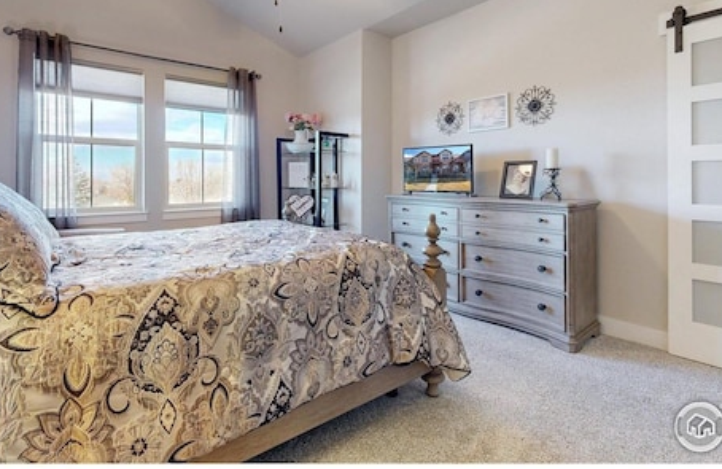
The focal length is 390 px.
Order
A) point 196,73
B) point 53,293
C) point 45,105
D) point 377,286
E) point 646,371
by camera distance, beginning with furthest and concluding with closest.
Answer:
point 196,73 → point 45,105 → point 646,371 → point 377,286 → point 53,293

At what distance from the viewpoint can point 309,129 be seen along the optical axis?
14.2 feet

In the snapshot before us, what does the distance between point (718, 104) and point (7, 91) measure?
16.9 feet

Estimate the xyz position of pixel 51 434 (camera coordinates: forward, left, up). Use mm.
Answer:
(1034, 812, -524)

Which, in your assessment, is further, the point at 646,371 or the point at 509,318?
the point at 509,318

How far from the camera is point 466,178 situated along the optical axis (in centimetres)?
327

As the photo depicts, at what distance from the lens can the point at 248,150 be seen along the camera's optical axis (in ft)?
14.0

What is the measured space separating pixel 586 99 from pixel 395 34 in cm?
209

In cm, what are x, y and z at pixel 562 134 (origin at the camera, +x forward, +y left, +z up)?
(294, -154, 77)

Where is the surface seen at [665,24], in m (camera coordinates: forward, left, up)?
(2.38, -1.91, 1.32)

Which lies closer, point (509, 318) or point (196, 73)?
point (509, 318)

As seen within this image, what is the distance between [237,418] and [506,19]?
11.4 feet

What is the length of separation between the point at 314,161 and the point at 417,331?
9.77ft

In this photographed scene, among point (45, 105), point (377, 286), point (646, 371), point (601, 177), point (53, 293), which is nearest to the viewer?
point (53, 293)

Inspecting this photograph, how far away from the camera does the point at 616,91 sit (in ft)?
8.68

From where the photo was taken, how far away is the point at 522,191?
303cm

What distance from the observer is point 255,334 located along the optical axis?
1.35m

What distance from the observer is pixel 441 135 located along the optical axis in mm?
3771

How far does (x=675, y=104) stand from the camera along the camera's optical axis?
2.37 meters

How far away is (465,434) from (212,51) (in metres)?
4.27

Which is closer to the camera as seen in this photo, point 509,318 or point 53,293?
point 53,293

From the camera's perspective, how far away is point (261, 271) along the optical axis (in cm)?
143

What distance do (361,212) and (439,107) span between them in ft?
4.29
